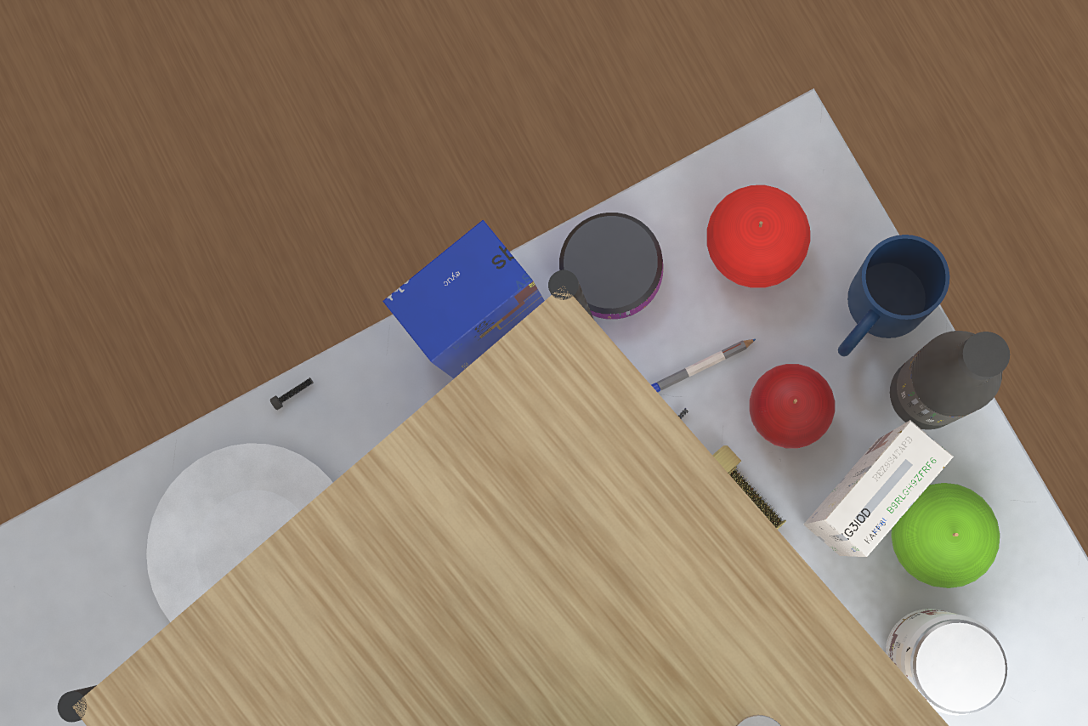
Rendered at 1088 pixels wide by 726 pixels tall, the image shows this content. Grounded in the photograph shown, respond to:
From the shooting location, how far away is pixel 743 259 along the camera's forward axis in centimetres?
110.9

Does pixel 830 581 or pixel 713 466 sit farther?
pixel 830 581

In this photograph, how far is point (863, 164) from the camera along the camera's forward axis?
2.007 m

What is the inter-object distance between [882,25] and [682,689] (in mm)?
1723

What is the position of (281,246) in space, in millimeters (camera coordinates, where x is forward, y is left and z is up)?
(2079, 386, 172)

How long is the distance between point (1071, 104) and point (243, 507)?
4.480ft

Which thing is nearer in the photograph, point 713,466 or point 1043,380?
point 713,466

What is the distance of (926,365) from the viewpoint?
1002 mm

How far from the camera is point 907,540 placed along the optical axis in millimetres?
1075

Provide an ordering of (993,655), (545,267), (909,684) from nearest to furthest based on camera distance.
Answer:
(909,684)
(993,655)
(545,267)

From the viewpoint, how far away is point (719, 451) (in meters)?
1.130

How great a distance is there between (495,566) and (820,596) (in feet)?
0.362

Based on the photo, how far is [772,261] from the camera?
1.107 m

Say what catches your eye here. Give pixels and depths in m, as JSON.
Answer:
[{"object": "can", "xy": [614, 263], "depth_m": 1.153}, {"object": "bolt", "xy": [290, 394], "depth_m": 1.194}]

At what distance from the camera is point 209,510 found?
1191mm

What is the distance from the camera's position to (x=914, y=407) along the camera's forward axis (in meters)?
1.072

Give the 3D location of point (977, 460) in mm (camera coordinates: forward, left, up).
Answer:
(1137, -349, -78)

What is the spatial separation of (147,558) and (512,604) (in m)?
0.772
